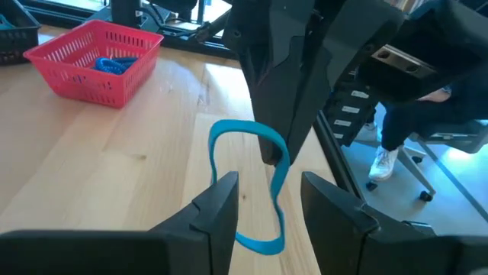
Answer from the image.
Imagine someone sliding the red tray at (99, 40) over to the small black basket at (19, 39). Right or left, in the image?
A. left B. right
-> A.
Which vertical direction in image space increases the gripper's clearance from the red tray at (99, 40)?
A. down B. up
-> A.
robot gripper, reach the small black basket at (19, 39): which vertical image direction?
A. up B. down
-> A.
